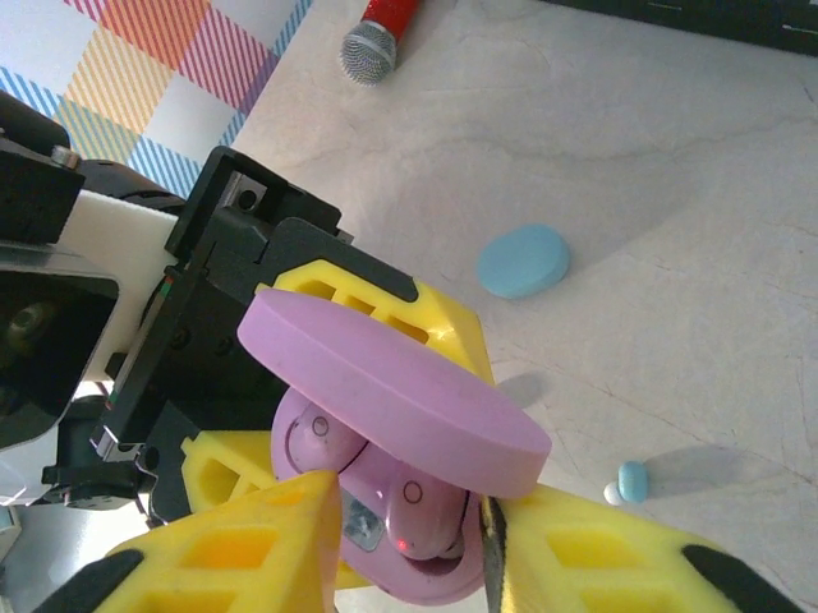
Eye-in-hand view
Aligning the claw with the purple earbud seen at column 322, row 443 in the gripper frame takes 18 millimetres left and 0 millimetres up.
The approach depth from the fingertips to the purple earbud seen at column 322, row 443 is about 14 millimetres.
